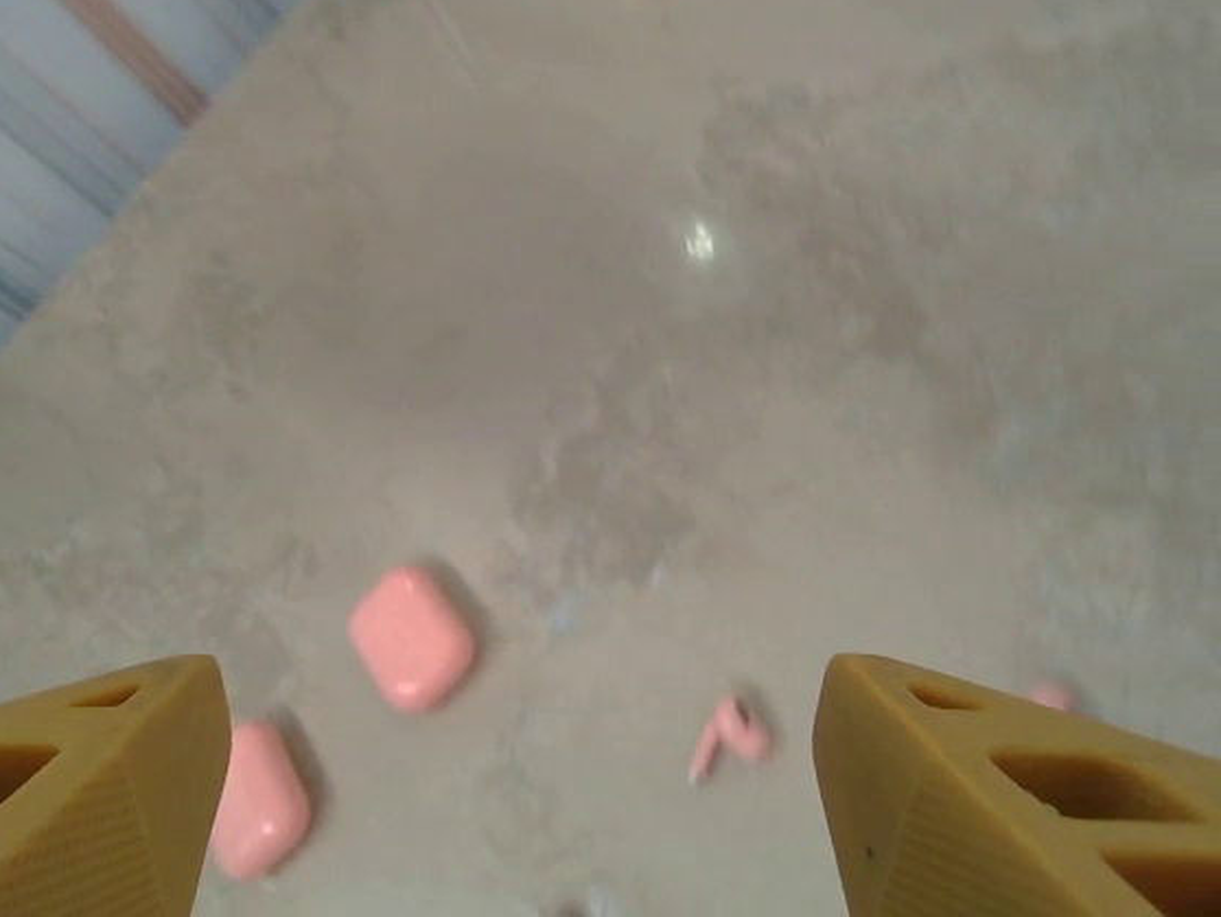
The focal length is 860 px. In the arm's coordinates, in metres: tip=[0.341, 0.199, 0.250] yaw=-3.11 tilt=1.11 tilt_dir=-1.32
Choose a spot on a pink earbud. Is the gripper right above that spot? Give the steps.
Pink earbud: pixel (731, 729)
Spot straight below the gripper: (823, 872)
Offset right in the picture ≈ -0.022 m
Offset up in the picture ≈ 0.044 m
Picture right, in the arm's axes = (cos(yaw), sin(yaw)) = (cos(-3.11), sin(-3.11)) = (-1.000, -0.032)
Picture up, in the arm's axes = (-sin(yaw), cos(yaw)) = (0.032, -1.000)
Move = offset right * picture right + offset up * picture up = -0.022 * (-1.000, -0.032) + 0.044 * (0.032, -1.000) = (0.023, -0.043) m
Goal = tip + move = (0.341, 0.199) + (0.023, -0.043) = (0.364, 0.156) m
Length of the move = sqrt(0.023^2 + (-0.043)^2) = 0.049 m
Lined up (within 0.02 m)? 0.049 >= 0.02, so no
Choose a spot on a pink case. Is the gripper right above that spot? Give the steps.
Pink case: pixel (416, 644)
Spot straight below the gripper: (823, 872)
Offset right in the picture ≈ -0.146 m
Offset up in the picture ≈ 0.087 m
Picture right, in the arm's axes = (cos(yaw), sin(yaw)) = (cos(-3.11), sin(-3.11)) = (-1.000, -0.032)
Picture up, in the arm's axes = (-sin(yaw), cos(yaw)) = (0.032, -1.000)
Move = offset right * picture right + offset up * picture up = -0.146 * (-1.000, -0.032) + 0.087 * (0.032, -1.000) = (0.149, -0.082) m
Goal = tip + move = (0.341, 0.199) + (0.149, -0.082) = (0.490, 0.117) m
Length of the move = sqrt(0.149^2 + (-0.082)^2) = 0.170 m
Lined up (within 0.02 m)? 0.170 >= 0.02, so no
